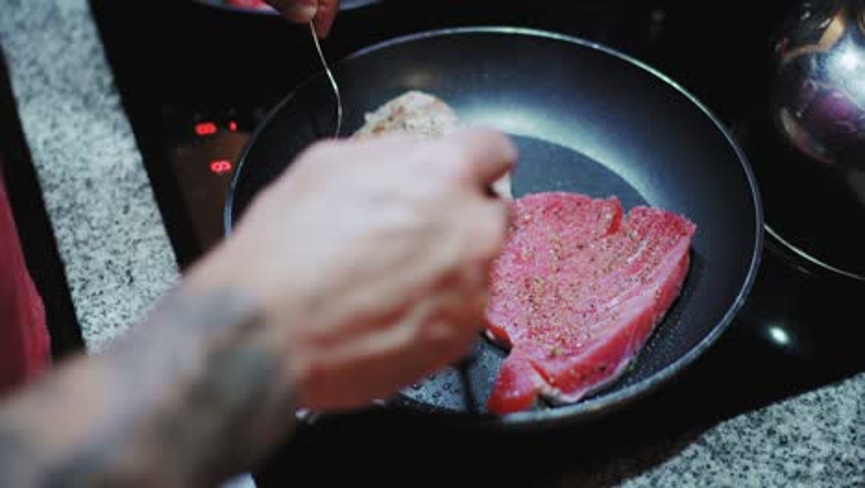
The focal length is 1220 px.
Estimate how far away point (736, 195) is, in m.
0.575
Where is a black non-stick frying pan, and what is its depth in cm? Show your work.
Pixel: (559, 150)
Edge pixels: (315, 76), (755, 265)
Apparent span = √((755 − 315)² + (265 − 76)²) = 479 px
Real span ≈ 24.5 cm
Distance = focal length × real span ÷ apparent span = 1220 × 24.5 ÷ 479 = 62.4 cm
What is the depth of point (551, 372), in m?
0.517
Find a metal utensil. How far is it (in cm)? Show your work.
Pixel: (329, 80)
Edge pixels: (311, 23), (339, 135)
Apparent span = √((339 − 311)² + (135 − 23)²) = 115 px
Real span ≈ 6.0 cm
Distance = focal length × real span ÷ apparent span = 1220 × 6.0 ÷ 115 = 63.7 cm
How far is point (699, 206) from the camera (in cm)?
59.9
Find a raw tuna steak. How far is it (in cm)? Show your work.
Pixel: (579, 292)
Edge pixels: (492, 411), (644, 207)
Apparent span = √((644 − 492)² + (411 − 207)²) = 254 px
Real span ≈ 11.5 cm
Distance = focal length × real span ÷ apparent span = 1220 × 11.5 ÷ 254 = 55.2 cm
